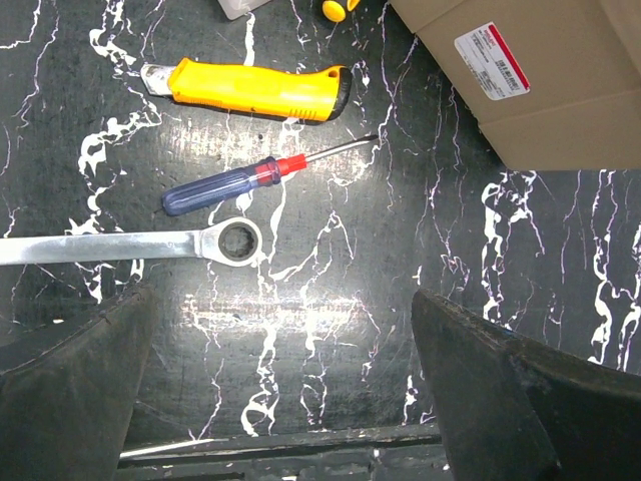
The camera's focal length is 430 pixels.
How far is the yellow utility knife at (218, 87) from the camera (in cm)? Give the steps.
Physical size ≈ 13.9 cm
Edges: (146, 84), (349, 94)
Apparent size = √((349 − 146)² + (94 − 84)²) = 203 px
Depth = focal length × physical size / apparent size = 430 × 13.9 / 203 = 29.4 cm
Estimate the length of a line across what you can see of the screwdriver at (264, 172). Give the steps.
Physical size ≈ 17.2 cm
Edges: (163, 205), (378, 137)
Apparent size = √((378 − 163)² + (205 − 137)²) = 225 px
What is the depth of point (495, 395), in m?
0.091
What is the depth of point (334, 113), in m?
0.311
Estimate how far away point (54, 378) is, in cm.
8.5
